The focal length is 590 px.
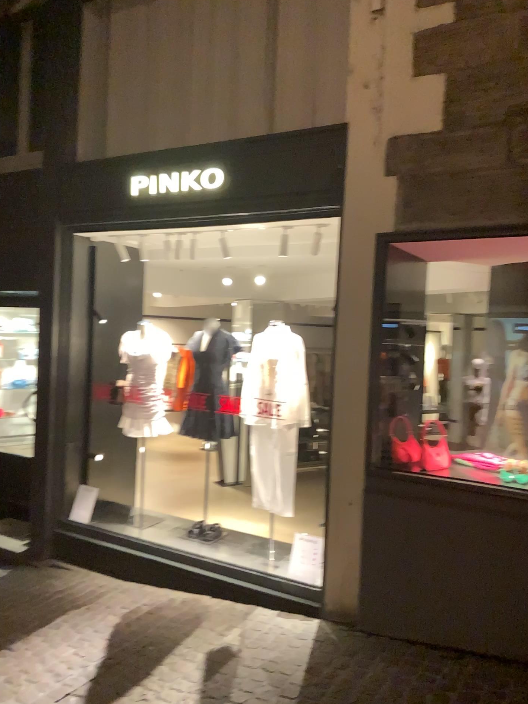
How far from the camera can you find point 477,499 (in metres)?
3.26

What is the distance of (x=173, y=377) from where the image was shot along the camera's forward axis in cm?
477

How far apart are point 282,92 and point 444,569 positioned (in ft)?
10.9

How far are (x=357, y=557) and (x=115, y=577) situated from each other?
6.51 feet

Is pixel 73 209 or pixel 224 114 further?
pixel 73 209

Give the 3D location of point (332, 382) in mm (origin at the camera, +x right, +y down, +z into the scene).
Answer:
(426, 189, 3695)

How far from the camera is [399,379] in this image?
3.88m

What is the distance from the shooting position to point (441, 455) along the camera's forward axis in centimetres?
359

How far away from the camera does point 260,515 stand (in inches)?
189

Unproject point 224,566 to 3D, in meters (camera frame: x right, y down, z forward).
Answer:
(-0.28, 1.51, 4.20)

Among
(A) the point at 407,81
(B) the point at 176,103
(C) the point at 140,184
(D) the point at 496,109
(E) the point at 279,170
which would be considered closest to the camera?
(D) the point at 496,109

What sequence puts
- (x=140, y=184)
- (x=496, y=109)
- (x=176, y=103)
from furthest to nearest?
(x=176, y=103) > (x=140, y=184) > (x=496, y=109)

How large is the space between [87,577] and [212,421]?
1507mm

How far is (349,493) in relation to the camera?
12.0 feet

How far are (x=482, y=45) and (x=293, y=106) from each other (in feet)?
4.52

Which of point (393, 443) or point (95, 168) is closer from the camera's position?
point (393, 443)

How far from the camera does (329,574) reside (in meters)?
3.70

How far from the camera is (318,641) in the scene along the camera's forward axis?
3.45m

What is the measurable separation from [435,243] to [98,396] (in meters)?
2.97

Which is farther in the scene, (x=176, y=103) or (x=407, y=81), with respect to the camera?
(x=176, y=103)

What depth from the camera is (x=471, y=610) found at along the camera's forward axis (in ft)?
10.6

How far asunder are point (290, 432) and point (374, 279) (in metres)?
1.45

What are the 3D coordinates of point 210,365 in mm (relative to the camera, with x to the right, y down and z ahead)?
(-428, 109, 4727)
